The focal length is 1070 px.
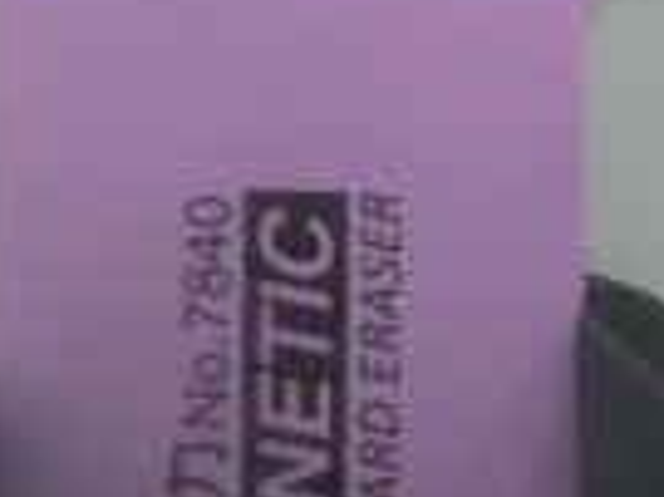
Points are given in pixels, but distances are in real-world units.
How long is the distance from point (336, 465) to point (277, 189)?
0.073 feet

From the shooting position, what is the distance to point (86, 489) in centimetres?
8.1

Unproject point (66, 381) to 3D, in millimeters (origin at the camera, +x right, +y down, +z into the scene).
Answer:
(-21, 10, 81)

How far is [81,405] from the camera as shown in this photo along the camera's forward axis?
8.1 centimetres

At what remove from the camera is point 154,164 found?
0.083 meters

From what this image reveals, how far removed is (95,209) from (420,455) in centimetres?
3.2

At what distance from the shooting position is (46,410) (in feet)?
0.265

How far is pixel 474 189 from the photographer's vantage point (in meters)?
0.089

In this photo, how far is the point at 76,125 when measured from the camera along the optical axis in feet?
0.267

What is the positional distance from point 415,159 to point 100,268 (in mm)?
27

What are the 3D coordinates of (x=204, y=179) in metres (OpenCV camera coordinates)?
(-0.010, -0.005, 0.084)

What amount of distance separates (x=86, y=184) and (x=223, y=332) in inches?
0.62

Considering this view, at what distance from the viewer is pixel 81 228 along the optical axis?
0.081m

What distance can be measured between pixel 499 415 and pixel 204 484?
0.080 ft

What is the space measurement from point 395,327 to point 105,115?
0.028 metres

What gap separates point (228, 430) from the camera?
0.083 m

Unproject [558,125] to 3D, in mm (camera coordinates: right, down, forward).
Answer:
(18, -10, 91)

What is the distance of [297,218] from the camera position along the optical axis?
3.36 inches
